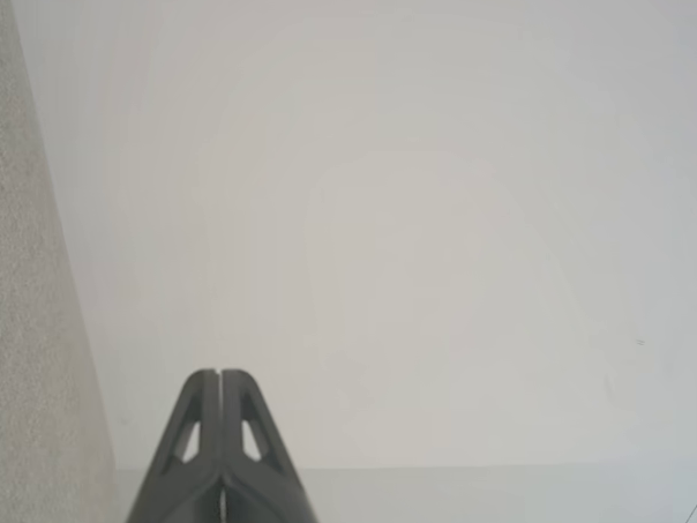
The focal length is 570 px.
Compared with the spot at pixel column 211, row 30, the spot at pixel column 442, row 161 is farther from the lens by 8 cm.
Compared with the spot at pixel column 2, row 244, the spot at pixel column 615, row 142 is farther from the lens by 29 cm.
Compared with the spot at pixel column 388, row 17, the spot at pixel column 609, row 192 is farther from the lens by 9 cm.
